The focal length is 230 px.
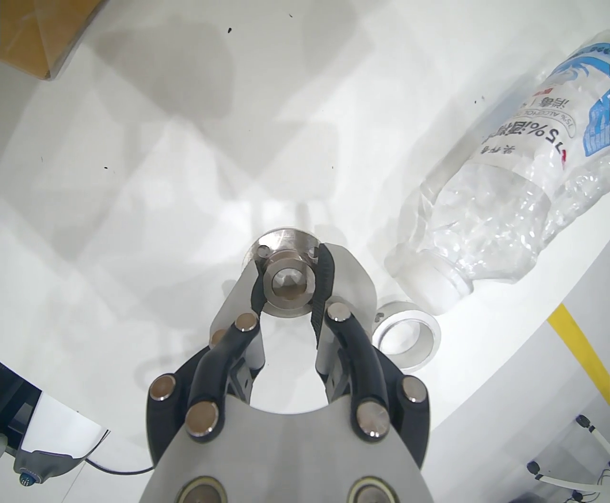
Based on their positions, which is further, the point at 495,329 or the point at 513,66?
the point at 495,329

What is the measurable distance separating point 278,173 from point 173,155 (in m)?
0.058

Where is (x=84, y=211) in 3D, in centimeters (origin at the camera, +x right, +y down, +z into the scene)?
(-12.6, -2.2, 12.9)

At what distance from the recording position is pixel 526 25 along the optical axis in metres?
0.118

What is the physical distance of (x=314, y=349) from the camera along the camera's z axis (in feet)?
0.521

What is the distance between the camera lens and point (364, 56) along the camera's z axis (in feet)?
0.392

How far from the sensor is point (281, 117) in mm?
125

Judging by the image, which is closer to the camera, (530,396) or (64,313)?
(64,313)

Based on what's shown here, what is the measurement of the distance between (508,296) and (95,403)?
30.7 cm

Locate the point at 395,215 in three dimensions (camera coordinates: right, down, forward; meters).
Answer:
(0.058, -0.020, 0.141)

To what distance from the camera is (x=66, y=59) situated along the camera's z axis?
4.30 inches

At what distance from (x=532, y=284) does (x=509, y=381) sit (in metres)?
1.244

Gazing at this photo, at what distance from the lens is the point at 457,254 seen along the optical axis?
0.111 metres

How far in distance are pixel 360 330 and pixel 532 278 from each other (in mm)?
165

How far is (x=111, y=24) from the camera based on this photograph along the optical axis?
10.7cm

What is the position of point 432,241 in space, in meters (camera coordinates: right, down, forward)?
(0.069, -0.003, 0.119)

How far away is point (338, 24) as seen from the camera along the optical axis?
0.115 meters

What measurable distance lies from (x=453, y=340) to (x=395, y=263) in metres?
0.077

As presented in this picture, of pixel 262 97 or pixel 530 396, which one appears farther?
pixel 530 396

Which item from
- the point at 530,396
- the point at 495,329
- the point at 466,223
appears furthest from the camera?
the point at 530,396

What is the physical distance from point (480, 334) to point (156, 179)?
0.239m

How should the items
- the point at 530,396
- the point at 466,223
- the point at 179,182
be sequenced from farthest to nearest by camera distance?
1. the point at 530,396
2. the point at 179,182
3. the point at 466,223

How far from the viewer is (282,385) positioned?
16.4 centimetres
